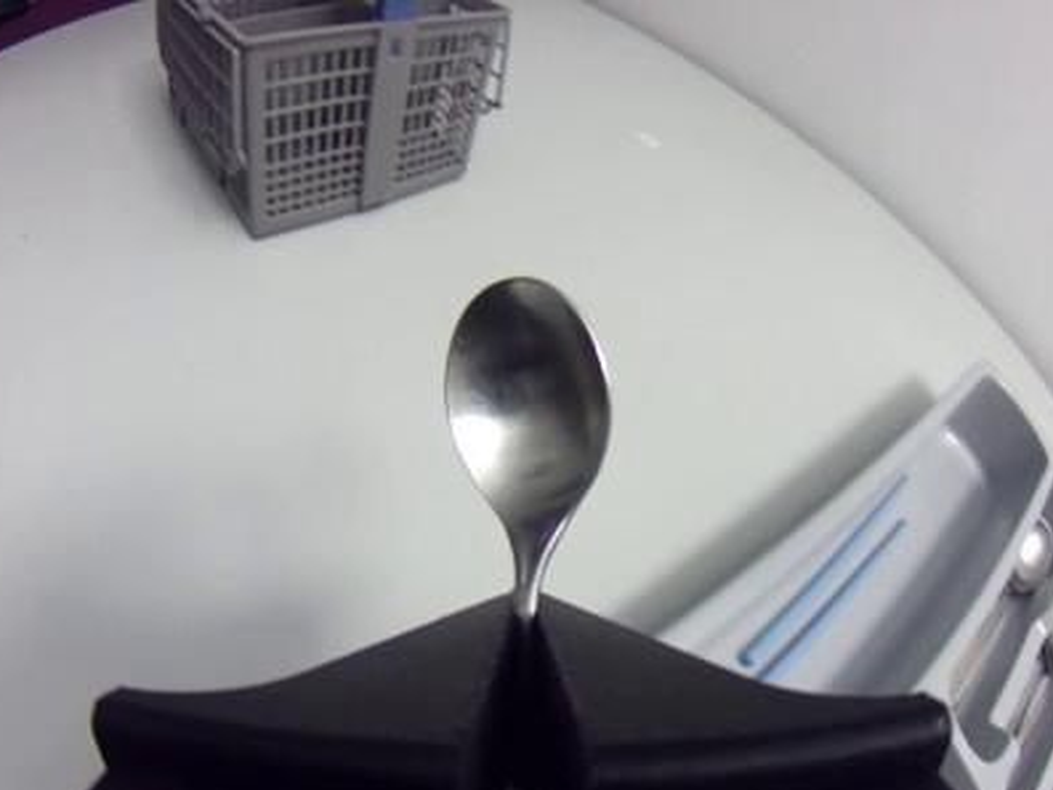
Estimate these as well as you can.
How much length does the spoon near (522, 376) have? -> The longest visible dimension of the spoon near (522, 376) is 4.5 cm.
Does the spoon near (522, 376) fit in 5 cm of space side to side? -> Yes.
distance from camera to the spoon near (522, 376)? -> From the viewpoint of this photo, the spoon near (522, 376) is 9.8 cm away.
